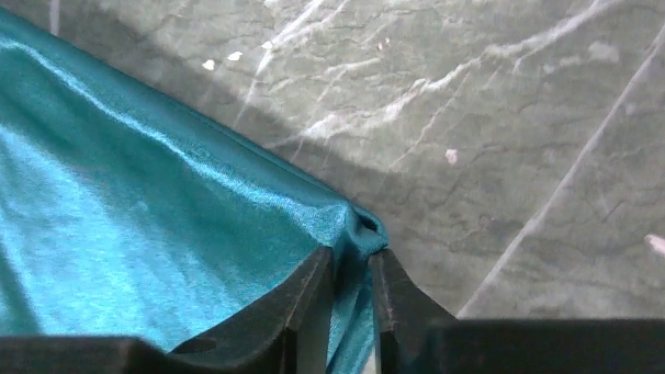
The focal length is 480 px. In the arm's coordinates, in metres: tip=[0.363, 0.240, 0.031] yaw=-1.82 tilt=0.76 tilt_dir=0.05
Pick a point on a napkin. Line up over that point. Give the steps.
Napkin: pixel (63, 234)
Spot straight below the gripper: (370, 243)
Gap right in the picture ≈ -0.133 m
Gap up in the picture ≈ -0.004 m
Picture right, in the arm's axes = (cos(yaw), sin(yaw)) = (cos(-1.82), sin(-1.82)) = (-0.247, -0.969)
Picture up, in the arm's axes = (-sin(yaw), cos(yaw)) = (0.969, -0.247)
Move = gap right * picture right + gap up * picture up = -0.133 * (-0.247, -0.969) + (-0.004) * (0.969, -0.247) = (0.029, 0.130) m
Goal = tip + move = (0.363, 0.240) + (0.029, 0.130) = (0.392, 0.370) m
Length of the move = sqrt(0.029^2 + 0.130^2) = 0.133 m
Already lined up (within 0.02 m)? 0.133 >= 0.02, so no
